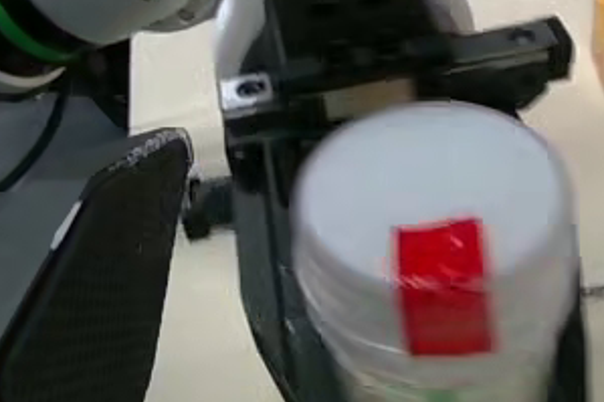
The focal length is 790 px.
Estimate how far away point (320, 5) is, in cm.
16.4
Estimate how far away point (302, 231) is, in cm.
9.6
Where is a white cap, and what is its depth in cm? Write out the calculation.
Pixel: (433, 211)
Endpoints: (293, 244), (576, 244)
Span in pixels = 576 - 293 = 283 px
Physical span ~ 3.5 cm
Distance from the camera = focal length * physical span / span in pixels = 790 * 3.5 / 283 = 9.8 cm
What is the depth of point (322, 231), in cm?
9.3
